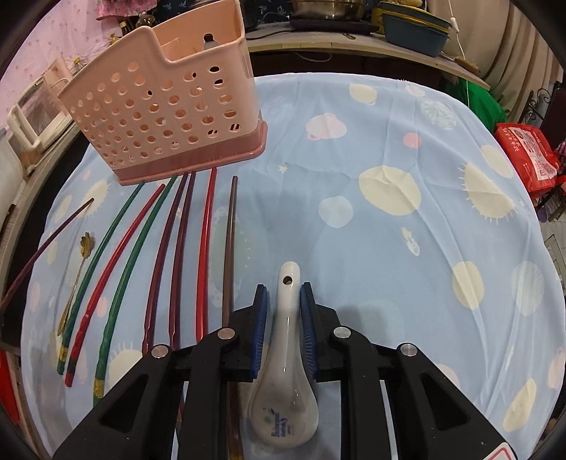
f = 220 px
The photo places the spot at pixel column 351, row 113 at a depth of 20.1 cm.
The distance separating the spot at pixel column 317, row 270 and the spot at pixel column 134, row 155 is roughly 20.0 cm.
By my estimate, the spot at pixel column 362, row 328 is 11.1 cm from the camera.
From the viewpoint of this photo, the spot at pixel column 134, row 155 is 16.8 cm away.
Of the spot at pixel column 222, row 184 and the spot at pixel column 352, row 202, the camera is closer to the spot at pixel column 352, row 202.
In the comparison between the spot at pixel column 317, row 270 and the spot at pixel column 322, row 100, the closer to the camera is the spot at pixel column 317, row 270.
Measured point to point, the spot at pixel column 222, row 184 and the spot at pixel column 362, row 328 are 15.1 cm apart.
